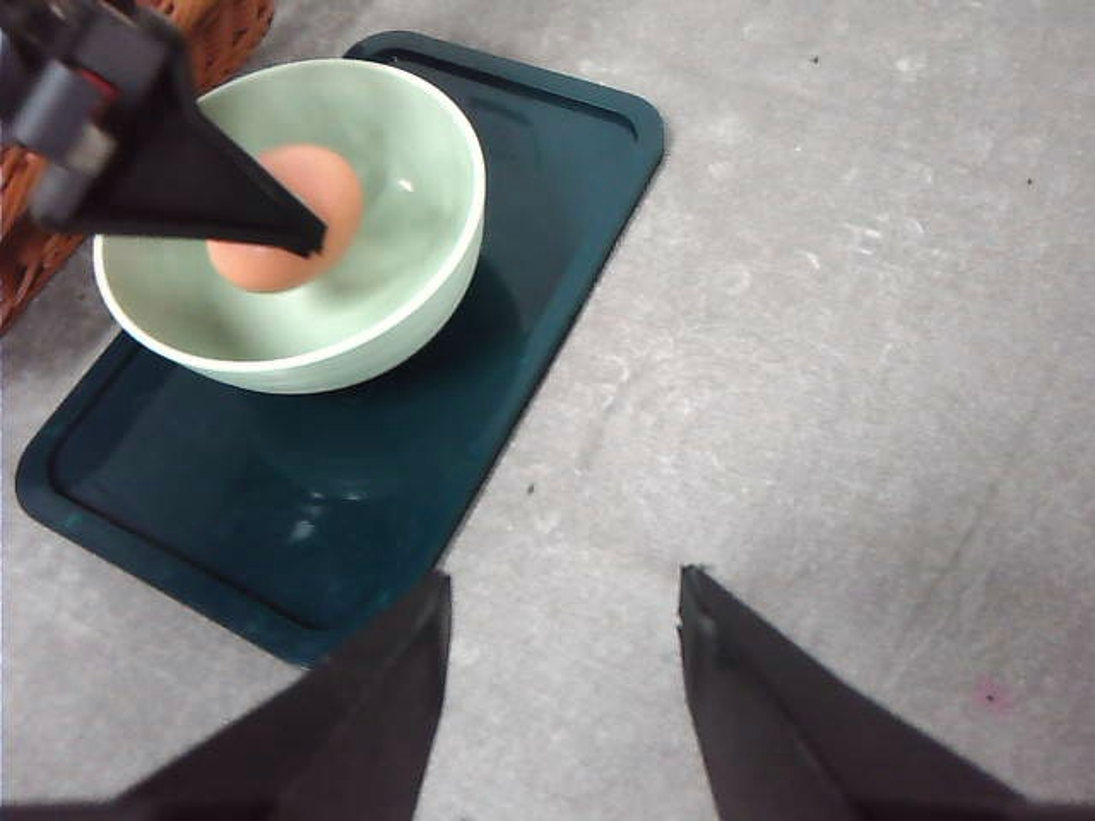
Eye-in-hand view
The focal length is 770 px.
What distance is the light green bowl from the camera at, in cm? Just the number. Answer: 29.7
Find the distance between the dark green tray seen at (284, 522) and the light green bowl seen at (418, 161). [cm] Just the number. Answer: 14.3
